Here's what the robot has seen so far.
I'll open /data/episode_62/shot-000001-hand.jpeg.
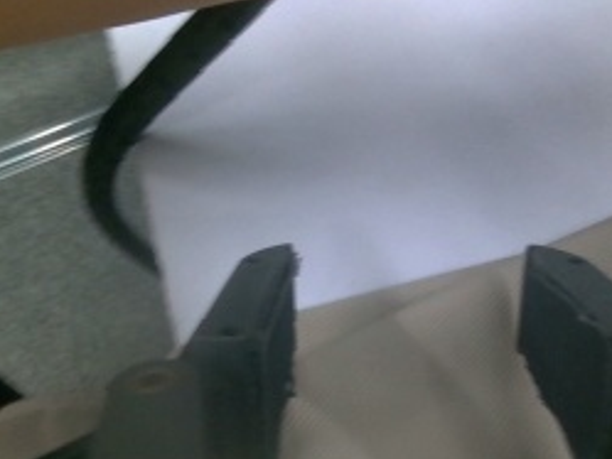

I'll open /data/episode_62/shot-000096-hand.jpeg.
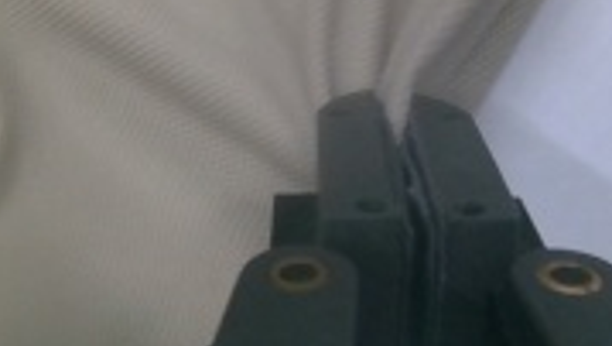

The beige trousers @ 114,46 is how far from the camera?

12.1 cm or so.

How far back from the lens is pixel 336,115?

It's about 9.6 cm away.

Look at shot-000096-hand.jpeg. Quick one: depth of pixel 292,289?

Roughly 6.7 cm.

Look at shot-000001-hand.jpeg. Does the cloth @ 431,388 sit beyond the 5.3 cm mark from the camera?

yes

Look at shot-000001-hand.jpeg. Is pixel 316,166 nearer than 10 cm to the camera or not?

no

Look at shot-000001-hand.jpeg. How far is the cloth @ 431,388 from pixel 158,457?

That's roughly 8.3 cm.

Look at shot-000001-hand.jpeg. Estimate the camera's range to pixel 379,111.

Its depth is about 16.8 cm.

